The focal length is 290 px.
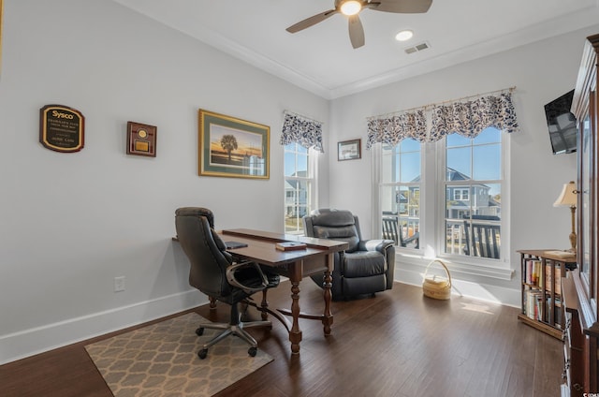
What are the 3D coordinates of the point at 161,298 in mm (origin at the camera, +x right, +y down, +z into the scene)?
(-1361, 983, 2811)

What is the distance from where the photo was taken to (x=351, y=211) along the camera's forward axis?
4547 mm

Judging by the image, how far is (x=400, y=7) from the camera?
6.88ft

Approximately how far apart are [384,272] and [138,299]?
2570 mm

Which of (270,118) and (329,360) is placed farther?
(270,118)

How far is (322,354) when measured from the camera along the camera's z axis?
2.12 meters

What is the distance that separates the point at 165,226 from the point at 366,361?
218 cm

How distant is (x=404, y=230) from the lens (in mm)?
4062

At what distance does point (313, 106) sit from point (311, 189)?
52.1 inches

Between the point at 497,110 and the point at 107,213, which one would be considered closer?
the point at 107,213

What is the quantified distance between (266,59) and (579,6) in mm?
3153

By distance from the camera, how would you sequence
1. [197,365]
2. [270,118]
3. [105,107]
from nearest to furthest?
[197,365]
[105,107]
[270,118]

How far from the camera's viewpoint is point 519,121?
308cm

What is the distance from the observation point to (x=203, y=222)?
1937mm

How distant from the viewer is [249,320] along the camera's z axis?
2.67 meters

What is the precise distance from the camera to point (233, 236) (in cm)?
295

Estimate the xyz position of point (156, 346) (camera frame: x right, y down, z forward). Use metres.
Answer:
(-1.11, 1.15, 2.22)

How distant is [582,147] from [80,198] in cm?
332

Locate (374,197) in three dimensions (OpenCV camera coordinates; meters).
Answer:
(1.14, -0.02, 4.33)

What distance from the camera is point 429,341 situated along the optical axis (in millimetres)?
2318

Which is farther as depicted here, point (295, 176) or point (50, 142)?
point (295, 176)

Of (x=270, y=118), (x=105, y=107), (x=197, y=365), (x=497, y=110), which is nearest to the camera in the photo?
(x=197, y=365)

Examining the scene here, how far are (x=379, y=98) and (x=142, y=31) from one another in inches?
121
